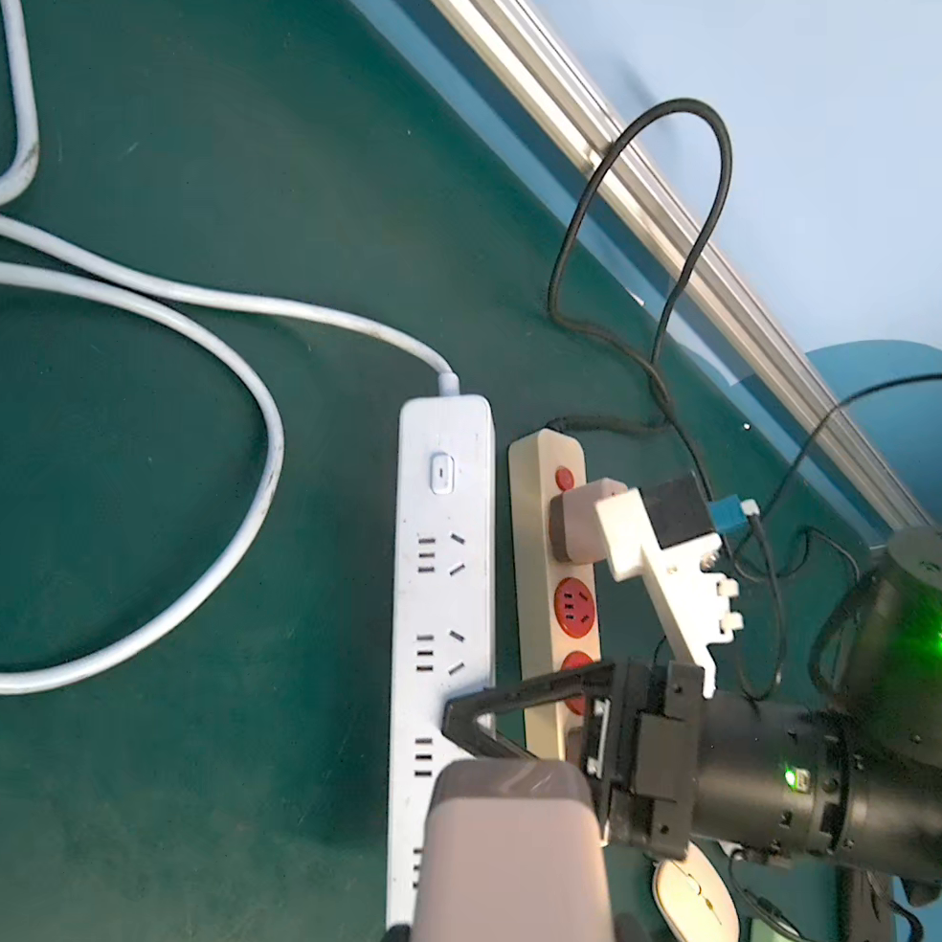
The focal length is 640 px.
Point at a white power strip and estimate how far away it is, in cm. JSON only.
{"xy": [446, 427], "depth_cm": 29.7}
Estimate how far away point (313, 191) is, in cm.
35.5
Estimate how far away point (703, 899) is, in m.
0.453
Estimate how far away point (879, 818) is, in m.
0.240
